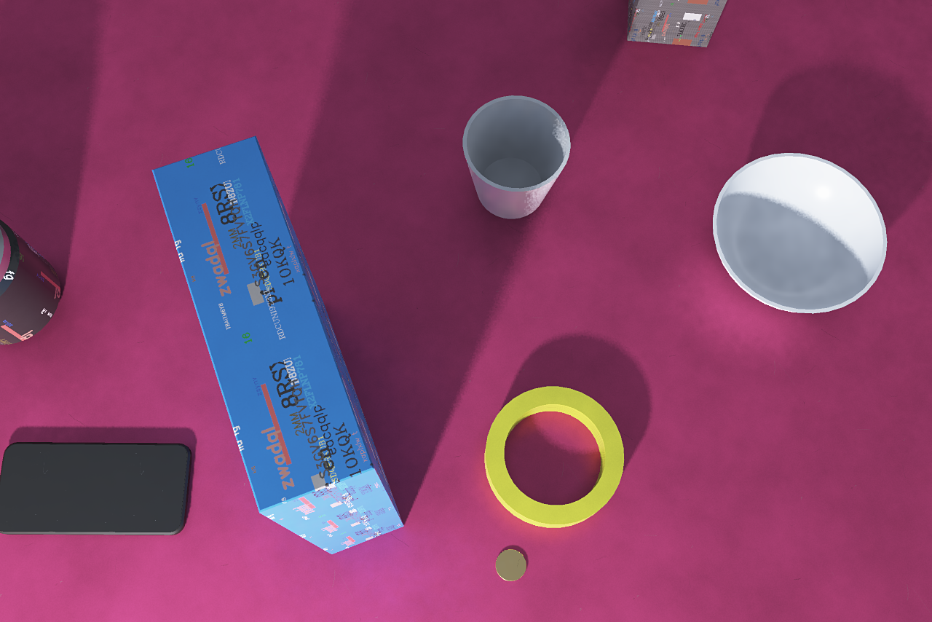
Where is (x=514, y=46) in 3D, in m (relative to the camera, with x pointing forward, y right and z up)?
(0.844, 0.043, 0.237)

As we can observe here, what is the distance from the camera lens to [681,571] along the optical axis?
70.2cm

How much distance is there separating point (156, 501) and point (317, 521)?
0.228 m

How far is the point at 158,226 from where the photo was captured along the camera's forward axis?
785 millimetres

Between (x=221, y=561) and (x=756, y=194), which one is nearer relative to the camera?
(x=221, y=561)

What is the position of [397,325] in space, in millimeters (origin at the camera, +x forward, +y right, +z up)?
(760, -55, -12)

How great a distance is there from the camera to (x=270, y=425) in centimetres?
45.4

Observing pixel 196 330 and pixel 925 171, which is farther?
pixel 925 171

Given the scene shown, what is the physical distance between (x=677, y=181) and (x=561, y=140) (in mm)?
126

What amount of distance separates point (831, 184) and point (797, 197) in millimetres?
28

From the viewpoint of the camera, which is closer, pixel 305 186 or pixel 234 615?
pixel 234 615

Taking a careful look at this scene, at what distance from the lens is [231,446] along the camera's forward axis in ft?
2.387

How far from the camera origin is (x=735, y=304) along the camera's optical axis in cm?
76.9

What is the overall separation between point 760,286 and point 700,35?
9.23 inches

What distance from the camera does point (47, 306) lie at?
0.741 meters

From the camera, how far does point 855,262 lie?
760 mm

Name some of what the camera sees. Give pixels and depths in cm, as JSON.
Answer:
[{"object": "bowl", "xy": [799, 233], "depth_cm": 78.5}]

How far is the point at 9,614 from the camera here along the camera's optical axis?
0.687 meters
